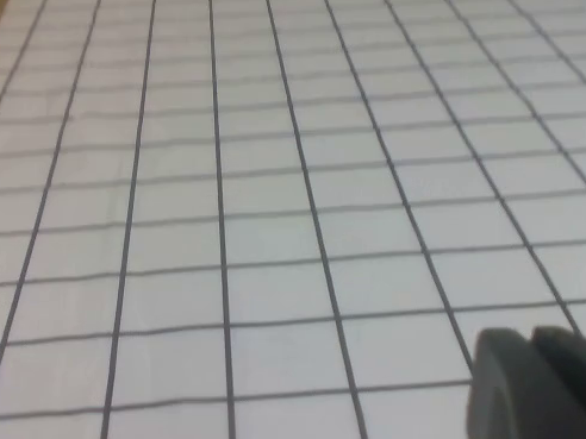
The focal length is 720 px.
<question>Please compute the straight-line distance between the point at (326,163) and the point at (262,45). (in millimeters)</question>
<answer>approximately 163 mm</answer>
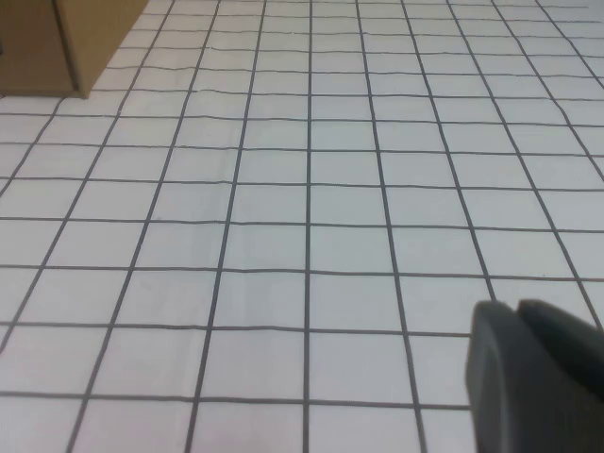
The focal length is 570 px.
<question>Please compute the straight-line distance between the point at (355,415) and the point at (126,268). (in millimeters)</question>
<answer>approximately 145 mm</answer>
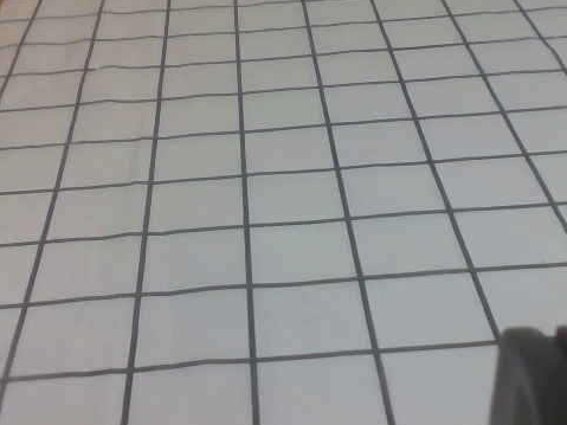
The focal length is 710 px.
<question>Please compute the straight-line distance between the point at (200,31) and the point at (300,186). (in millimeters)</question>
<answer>approximately 179 mm</answer>
